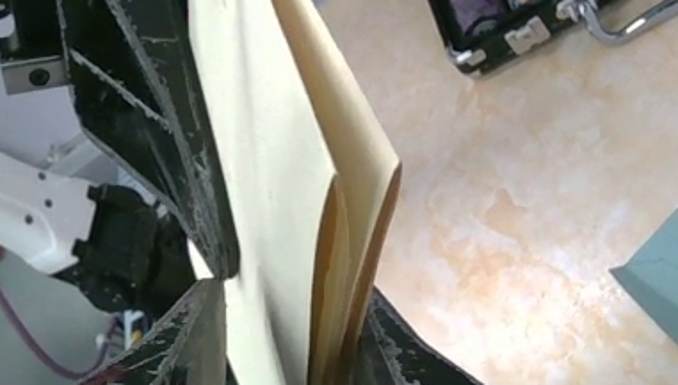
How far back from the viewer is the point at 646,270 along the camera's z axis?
48.1 cm

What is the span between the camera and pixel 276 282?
0.14 meters

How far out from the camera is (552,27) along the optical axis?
580 millimetres

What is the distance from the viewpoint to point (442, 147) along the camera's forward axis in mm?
613

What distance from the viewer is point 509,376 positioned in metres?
0.50

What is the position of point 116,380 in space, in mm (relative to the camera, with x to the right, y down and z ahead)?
(-27, 23, 92)

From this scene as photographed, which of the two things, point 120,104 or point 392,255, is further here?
point 392,255

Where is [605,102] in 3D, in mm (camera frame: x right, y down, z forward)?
(187, -63, 549)

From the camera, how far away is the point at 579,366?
47.9cm

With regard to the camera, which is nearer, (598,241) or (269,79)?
(269,79)

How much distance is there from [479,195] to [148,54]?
0.43 meters

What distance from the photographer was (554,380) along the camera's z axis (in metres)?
0.48

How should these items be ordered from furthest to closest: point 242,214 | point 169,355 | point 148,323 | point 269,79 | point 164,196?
point 148,323, point 164,196, point 242,214, point 269,79, point 169,355

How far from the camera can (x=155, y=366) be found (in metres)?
0.10

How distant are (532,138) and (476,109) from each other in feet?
0.20

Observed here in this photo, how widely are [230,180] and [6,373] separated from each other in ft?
2.44

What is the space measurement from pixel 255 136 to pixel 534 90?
0.48 m

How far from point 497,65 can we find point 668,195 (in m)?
0.17

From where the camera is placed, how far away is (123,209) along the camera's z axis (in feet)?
1.99

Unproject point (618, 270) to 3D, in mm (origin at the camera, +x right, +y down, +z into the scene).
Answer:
(174, 48, 490)

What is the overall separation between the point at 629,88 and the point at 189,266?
0.38m

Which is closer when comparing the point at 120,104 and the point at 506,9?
the point at 120,104

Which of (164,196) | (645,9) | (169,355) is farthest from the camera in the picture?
(645,9)
